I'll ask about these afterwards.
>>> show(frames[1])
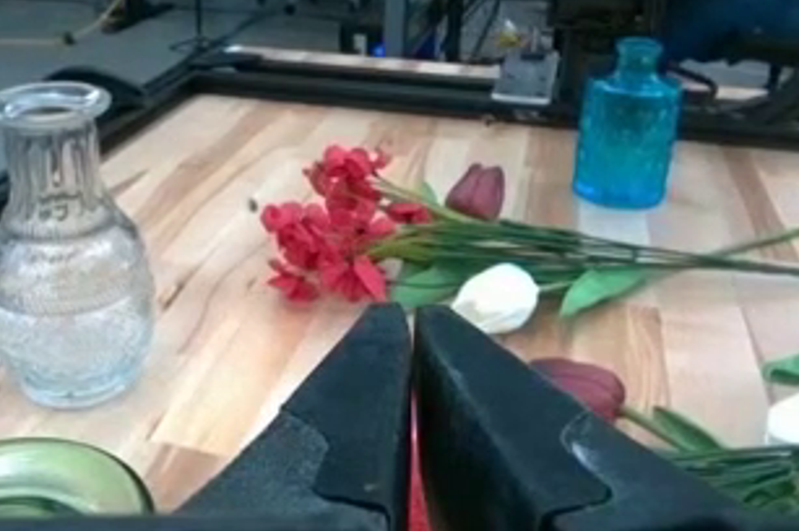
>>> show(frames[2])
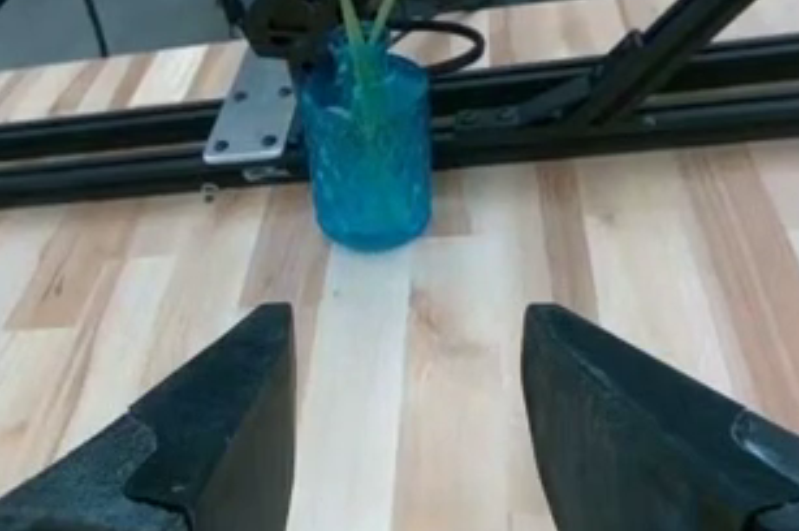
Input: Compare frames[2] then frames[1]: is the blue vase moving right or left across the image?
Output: Right
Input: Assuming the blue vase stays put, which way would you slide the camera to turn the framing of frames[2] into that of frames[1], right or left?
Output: Left
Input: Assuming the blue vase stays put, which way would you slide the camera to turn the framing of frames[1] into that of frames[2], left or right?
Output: Right
